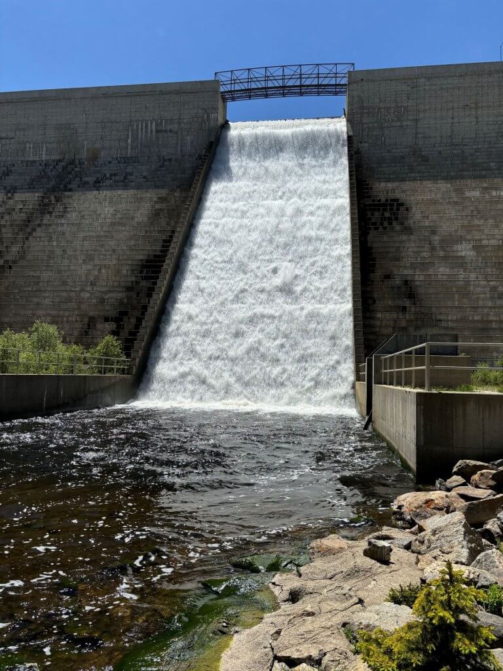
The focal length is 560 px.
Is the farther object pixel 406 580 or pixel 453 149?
pixel 453 149

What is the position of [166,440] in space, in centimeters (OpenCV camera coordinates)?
(-161, 197, 1053)

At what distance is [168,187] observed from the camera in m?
27.0

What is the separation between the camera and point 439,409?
698cm

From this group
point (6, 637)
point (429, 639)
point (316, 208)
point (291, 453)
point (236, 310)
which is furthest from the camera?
point (316, 208)

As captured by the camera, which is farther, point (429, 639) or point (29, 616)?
point (29, 616)

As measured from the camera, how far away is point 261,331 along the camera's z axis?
19.8m

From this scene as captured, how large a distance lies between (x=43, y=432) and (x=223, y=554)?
25.4 feet

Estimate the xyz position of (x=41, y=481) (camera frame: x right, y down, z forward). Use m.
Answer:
(-2.70, 1.88, 7.18)

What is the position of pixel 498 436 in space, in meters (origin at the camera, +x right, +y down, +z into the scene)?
(3.04, 1.25, 6.87)

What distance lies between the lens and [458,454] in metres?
6.93

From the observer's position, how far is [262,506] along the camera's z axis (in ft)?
20.7

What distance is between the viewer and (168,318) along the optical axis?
20.8 metres

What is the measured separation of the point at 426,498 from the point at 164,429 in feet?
23.3

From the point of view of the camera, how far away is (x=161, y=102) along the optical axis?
1160 inches

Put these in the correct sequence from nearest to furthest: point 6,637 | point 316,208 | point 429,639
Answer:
point 429,639, point 6,637, point 316,208

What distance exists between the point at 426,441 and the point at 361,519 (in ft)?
5.70

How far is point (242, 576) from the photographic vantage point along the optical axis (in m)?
4.25

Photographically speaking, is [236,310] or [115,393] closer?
[115,393]

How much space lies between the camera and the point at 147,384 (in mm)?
18641

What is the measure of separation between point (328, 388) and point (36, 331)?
376 inches

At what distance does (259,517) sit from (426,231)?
18.6 meters

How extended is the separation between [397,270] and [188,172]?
40.4 ft
